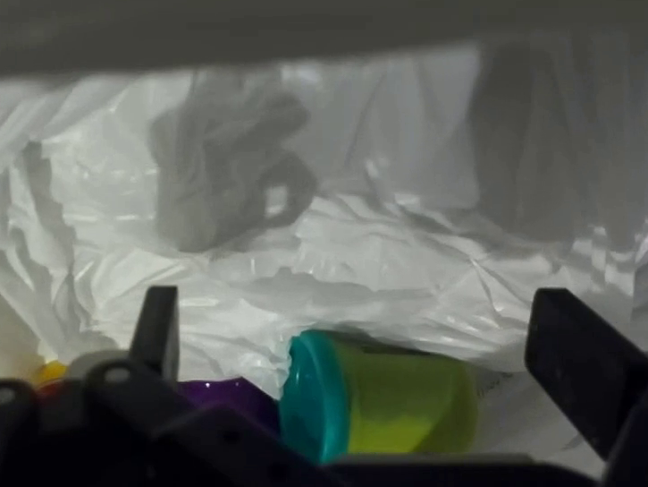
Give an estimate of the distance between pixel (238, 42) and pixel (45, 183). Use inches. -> ~2.7 inches
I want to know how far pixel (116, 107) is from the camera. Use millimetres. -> 157 millimetres from the camera.
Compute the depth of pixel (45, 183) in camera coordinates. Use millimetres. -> 171 millimetres, roughly.
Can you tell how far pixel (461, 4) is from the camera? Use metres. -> It's roughly 0.150 metres from the lens.
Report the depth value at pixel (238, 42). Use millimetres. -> I'd estimate 149 millimetres.
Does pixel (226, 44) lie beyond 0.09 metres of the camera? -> yes
